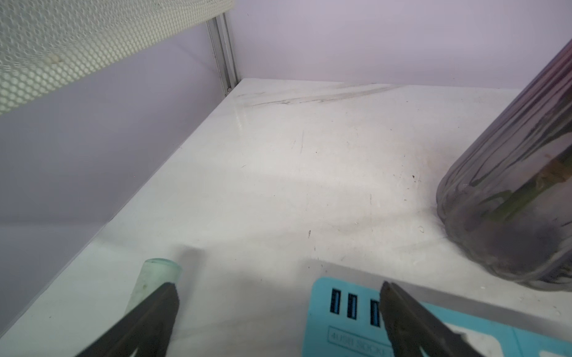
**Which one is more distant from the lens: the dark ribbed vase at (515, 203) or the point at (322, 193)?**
the point at (322, 193)

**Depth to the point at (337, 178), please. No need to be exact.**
roughly 23 centimetres

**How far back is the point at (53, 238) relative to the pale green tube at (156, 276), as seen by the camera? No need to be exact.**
roughly 6 centimetres

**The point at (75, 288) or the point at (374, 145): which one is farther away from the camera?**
the point at (374, 145)

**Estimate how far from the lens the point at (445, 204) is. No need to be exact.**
roughly 17 centimetres

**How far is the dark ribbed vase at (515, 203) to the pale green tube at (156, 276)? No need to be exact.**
roughly 23 centimetres

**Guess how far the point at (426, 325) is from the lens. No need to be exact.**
roughly 7 centimetres

